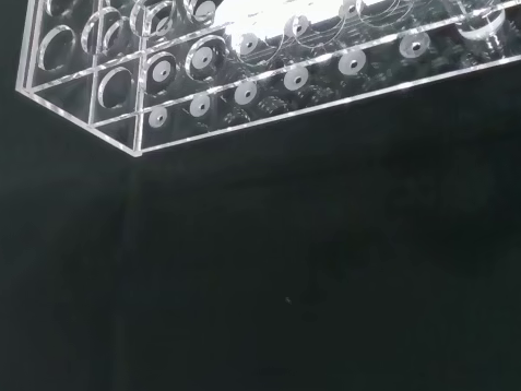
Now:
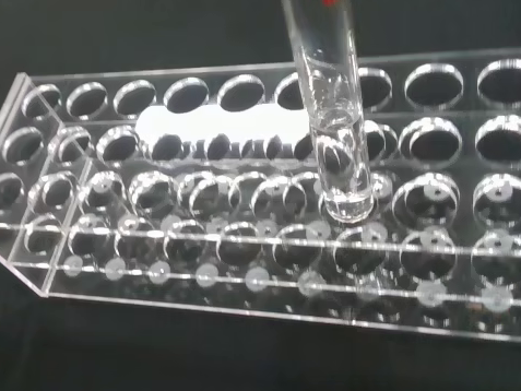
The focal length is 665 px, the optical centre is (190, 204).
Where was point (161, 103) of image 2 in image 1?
out of view
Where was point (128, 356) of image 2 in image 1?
[234, 184]
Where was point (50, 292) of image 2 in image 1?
[143, 148]
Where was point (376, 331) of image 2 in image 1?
[498, 69]
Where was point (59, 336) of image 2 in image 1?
[163, 187]
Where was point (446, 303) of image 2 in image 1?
out of view
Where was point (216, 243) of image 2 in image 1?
[292, 29]
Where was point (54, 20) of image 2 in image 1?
out of view
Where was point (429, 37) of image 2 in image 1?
out of view
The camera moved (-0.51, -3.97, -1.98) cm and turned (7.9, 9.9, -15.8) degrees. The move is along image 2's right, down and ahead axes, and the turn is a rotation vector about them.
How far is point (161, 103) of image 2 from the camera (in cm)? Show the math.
Same point in image 1: out of view, so can't triangulate
Depth ≈ 28.0 cm
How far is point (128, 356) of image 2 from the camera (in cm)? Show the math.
Same point in image 1: (234, 184)
Lens distortion: small
With the camera's turn undone = (234, 184) rotated by (-7.9, -9.9, 15.8) degrees = (111, 272)
Shift in y = 272 - 356 = -84 px
Pixels from centre = 272 - 204 = 68 px
Depth = (focal length × move down - pixels from centre × move ahead) / shift = (665 × (-3.97) - 68 × (-1.98)) / (-84) = (-2640.05 - (-134.64)) / (-84) = -2505.41 / (-84) = 29.8 cm
